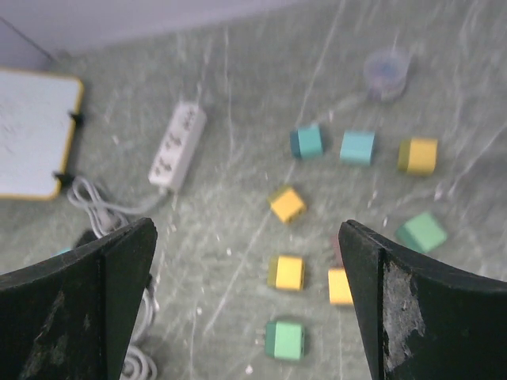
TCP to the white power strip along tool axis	28.6 cm.
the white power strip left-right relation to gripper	Left.
